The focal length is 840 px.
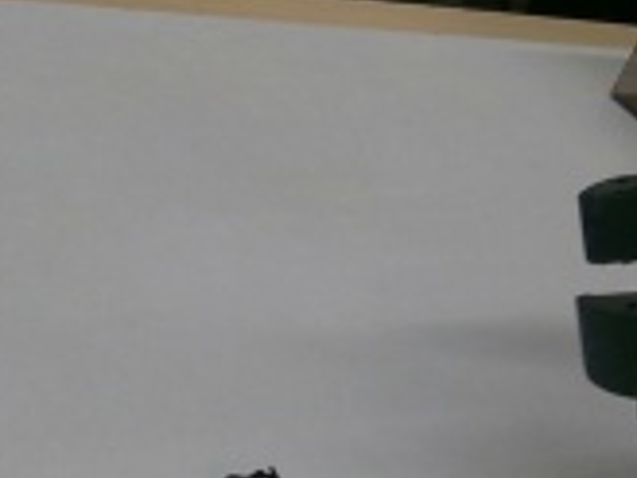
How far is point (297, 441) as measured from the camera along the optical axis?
248 millimetres

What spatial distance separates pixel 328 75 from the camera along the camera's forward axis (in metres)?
0.454

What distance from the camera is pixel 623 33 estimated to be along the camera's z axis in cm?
67.0

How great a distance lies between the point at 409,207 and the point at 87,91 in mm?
152

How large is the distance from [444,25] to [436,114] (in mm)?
154

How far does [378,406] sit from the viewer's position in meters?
0.270

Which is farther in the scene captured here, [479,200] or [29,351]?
[479,200]

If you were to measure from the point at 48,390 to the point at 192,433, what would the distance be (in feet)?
0.141

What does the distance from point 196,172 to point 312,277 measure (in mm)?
71

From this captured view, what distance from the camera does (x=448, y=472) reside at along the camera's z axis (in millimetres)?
257

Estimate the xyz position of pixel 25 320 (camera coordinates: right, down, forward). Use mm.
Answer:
(-91, 25, 251)

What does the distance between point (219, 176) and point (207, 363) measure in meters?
0.108

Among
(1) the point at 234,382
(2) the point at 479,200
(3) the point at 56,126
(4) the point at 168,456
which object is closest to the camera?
(4) the point at 168,456

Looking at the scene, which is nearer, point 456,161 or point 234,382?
point 234,382

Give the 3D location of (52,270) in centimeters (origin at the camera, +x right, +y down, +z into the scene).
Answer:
(-8.9, 1.0, 27.3)

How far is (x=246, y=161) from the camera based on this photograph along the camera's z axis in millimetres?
363

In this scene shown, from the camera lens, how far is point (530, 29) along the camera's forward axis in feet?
2.044

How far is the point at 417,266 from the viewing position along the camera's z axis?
338 millimetres

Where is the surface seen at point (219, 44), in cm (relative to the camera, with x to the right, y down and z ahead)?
(-5.4, -10.4, 44.9)

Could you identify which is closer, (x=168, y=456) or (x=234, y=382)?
(x=168, y=456)

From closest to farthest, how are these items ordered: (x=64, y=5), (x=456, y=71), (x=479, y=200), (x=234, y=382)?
(x=234, y=382) < (x=479, y=200) < (x=64, y=5) < (x=456, y=71)

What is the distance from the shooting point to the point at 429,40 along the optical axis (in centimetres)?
53.7

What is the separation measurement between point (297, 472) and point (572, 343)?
137mm
